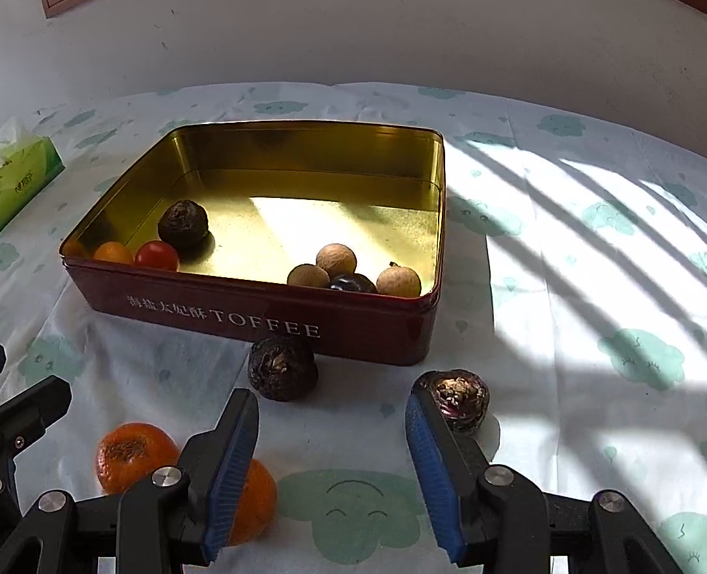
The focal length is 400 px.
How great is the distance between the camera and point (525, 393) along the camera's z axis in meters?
0.191

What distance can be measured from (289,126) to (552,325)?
0.247 m

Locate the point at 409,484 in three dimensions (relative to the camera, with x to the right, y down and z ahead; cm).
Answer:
(2.6, 8.8, 16.3)

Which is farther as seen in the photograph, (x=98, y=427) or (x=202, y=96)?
(x=202, y=96)

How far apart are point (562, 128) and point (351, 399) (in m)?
0.407

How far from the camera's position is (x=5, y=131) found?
293 mm

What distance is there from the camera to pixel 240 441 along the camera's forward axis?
0.091m

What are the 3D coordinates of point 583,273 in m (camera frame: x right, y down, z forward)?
(0.163, -0.011, 0.249)

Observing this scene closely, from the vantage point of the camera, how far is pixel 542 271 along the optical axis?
9.84 inches

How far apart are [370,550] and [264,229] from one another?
22.2 cm

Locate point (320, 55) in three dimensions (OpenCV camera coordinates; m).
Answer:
(-0.049, -0.382, 0.579)

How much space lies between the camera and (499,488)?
0.234 feet

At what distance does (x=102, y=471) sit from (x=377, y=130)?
28.8 cm

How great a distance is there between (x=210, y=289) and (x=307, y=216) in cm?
12.2

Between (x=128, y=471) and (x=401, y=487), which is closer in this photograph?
(x=128, y=471)

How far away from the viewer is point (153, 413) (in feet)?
0.610

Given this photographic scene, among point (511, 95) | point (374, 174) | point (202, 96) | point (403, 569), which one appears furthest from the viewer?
point (511, 95)

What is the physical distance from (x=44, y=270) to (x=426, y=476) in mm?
337

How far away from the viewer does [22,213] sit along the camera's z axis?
33.4cm

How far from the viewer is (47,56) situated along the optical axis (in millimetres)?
639

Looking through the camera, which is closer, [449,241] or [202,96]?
[449,241]

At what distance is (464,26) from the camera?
491 mm

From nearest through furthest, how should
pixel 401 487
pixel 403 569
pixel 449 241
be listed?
pixel 403 569, pixel 401 487, pixel 449 241
